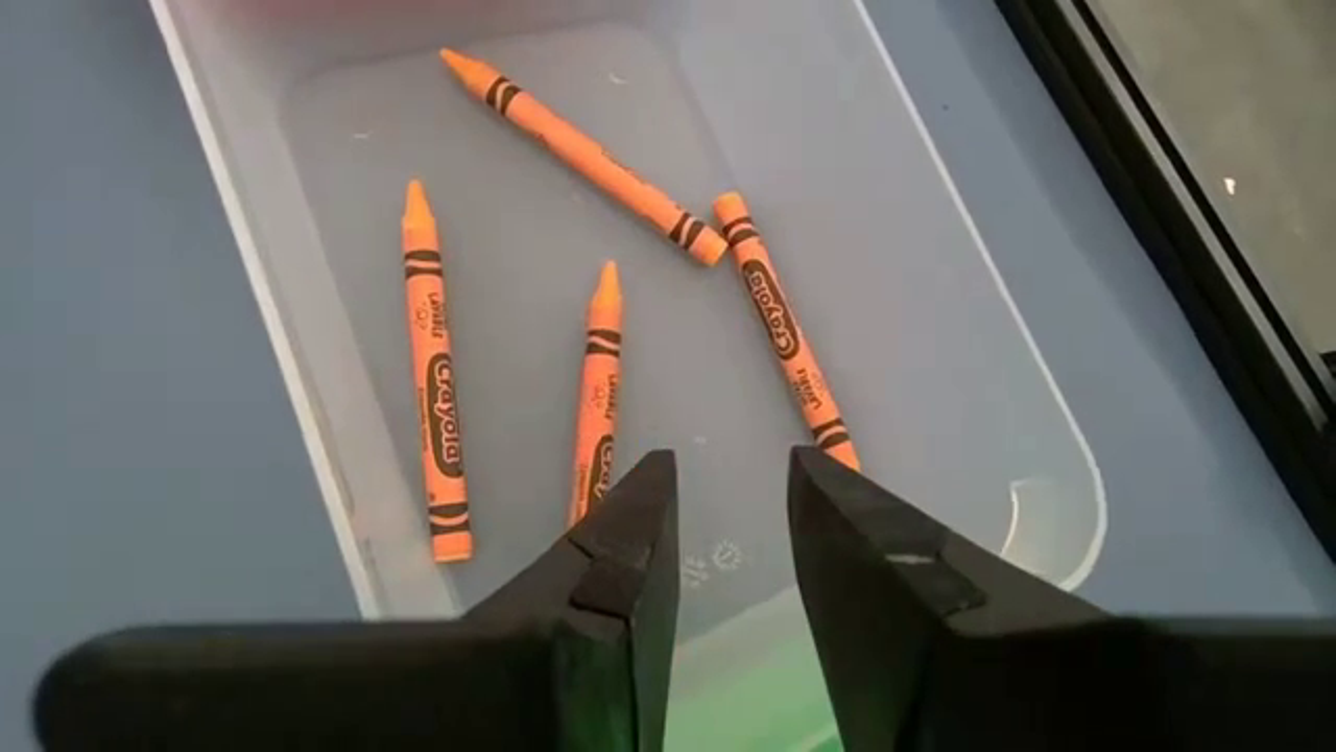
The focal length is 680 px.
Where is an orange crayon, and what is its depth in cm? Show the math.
Position in the image: (424, 280)
Edge pixels: (413, 180), (453, 560)
Apparent size = √((453 − 413)² + (560 − 180)²) = 382 px
Physical size ≈ 9.3 cm
Depth = focal length × physical size / apparent size = 680 × 9.3 / 382 = 16.6 cm
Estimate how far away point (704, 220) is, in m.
0.193
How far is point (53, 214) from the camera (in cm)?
15.1
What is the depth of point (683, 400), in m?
0.179
